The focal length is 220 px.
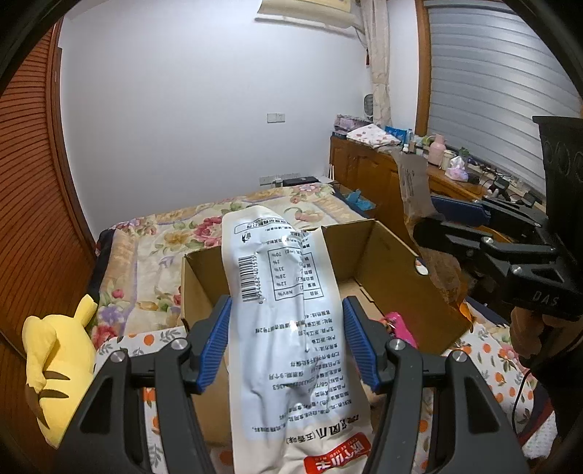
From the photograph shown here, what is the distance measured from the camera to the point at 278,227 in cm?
12.9

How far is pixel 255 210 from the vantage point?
140 millimetres

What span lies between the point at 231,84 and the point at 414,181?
6.276ft

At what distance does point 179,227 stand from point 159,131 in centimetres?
100.3

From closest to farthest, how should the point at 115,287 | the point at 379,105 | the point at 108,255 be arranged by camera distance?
the point at 115,287
the point at 108,255
the point at 379,105

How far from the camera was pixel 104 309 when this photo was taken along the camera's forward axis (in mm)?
499

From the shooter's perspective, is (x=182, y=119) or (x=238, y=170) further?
(x=238, y=170)

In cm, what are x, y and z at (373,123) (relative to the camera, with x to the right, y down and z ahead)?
(76.6, -108.5, 175.2)

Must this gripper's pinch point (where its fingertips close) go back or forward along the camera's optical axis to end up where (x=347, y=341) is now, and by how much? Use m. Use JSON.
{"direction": "back", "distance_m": 0.029}

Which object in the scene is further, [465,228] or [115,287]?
[115,287]

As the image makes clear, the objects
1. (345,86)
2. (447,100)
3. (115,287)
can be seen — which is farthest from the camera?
(345,86)

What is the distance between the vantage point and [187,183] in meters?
1.776

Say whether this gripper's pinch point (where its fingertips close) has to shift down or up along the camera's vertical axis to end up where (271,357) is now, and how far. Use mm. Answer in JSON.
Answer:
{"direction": "down", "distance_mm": 18}

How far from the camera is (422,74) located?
3.926ft

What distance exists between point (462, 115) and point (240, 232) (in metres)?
1.927

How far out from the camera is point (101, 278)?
597mm

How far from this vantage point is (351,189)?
2031mm

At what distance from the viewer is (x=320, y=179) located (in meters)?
2.217

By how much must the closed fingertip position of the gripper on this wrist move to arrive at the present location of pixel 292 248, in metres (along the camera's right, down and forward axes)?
(0.002, -0.031, -0.010)

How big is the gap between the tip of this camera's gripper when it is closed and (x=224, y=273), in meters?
0.203

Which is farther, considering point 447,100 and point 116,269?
point 447,100

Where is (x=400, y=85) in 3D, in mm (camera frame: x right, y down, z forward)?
(992, -1394, 1457)

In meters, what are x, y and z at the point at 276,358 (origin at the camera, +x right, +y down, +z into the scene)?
(-0.006, 0.053, 0.092)

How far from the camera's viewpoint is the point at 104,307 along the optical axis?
50.7 cm

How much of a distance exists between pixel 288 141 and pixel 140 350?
6.658 ft

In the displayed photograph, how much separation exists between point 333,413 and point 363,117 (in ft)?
8.366

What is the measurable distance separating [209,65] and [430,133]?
1898 millimetres
